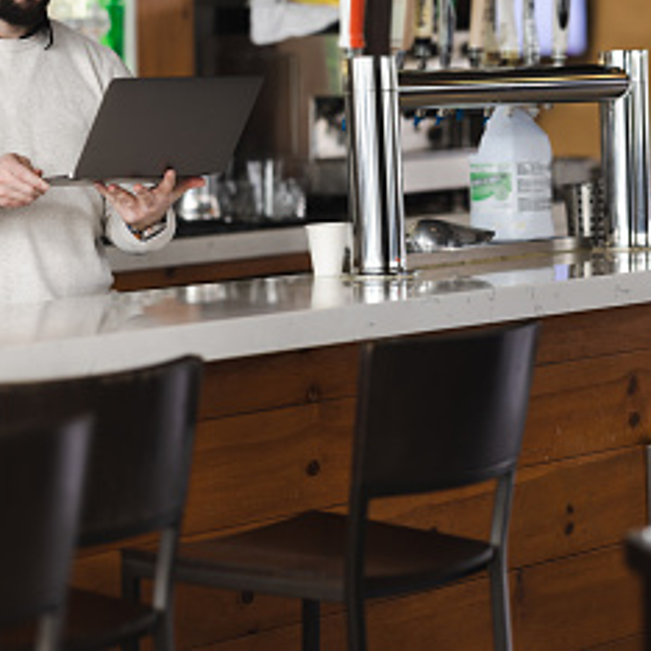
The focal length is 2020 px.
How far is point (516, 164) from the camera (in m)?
4.36
